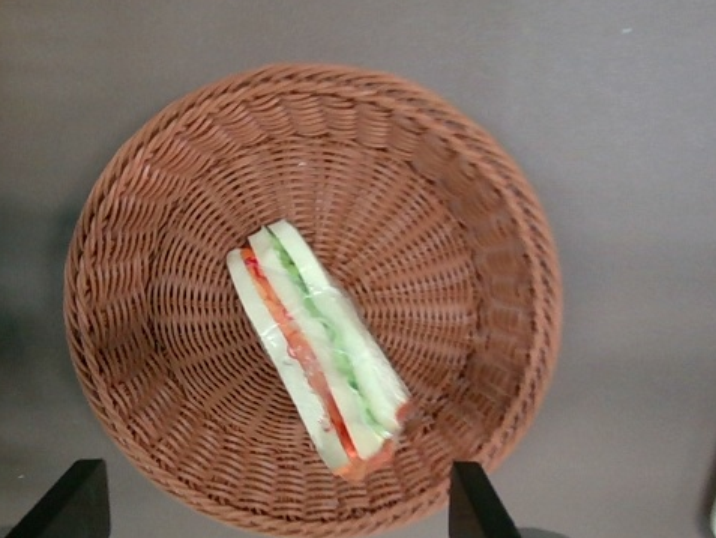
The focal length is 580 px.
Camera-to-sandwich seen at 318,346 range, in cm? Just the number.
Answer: 30.6
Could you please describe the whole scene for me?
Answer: A woven reddish-brown basket sits on a plain grey surface, seen from above. Inside it lies a sandwich with pale bread and layers of green and orange-red filling. Two dark gripper fingers are visible at the bottom edge of the photo.
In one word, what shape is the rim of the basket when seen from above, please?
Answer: Round
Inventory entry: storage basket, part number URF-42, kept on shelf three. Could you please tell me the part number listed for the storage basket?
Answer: The part number listed for the storage basket is URF-42.
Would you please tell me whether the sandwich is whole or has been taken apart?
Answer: Whole, with its layers together
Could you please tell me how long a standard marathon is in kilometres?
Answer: About 42.2 kilometres
